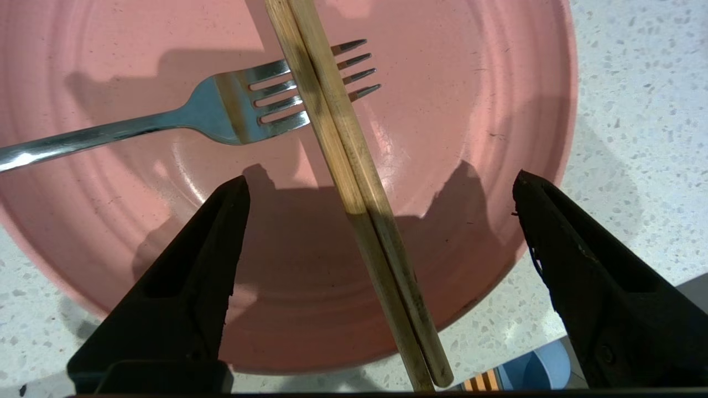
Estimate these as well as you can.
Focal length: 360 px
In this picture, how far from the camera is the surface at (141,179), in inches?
5.2 inches.
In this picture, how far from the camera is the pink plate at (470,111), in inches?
5.9 inches.
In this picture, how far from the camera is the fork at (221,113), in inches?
5.3 inches.
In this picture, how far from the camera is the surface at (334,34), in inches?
5.6 inches.
